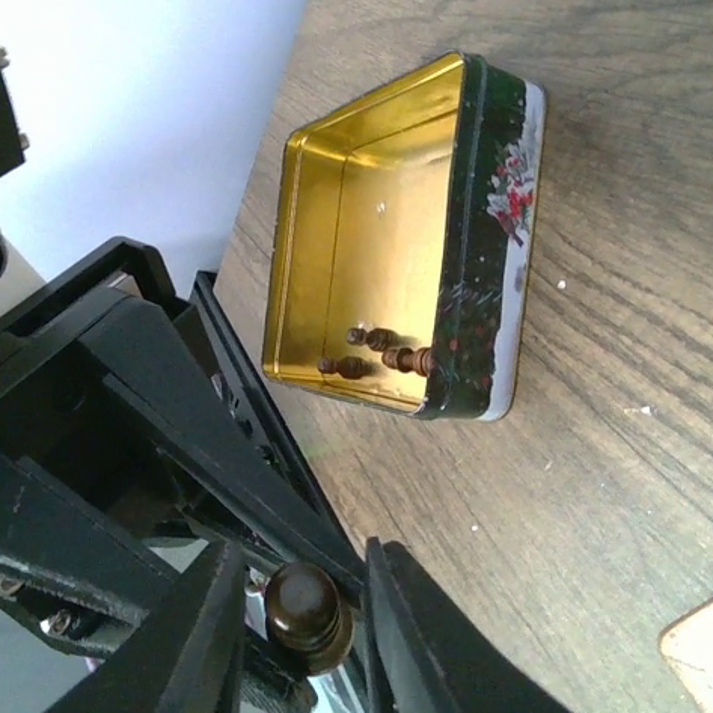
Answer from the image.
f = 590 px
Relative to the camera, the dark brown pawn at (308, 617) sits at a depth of 9 cm.
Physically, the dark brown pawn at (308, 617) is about 2 cm in length.
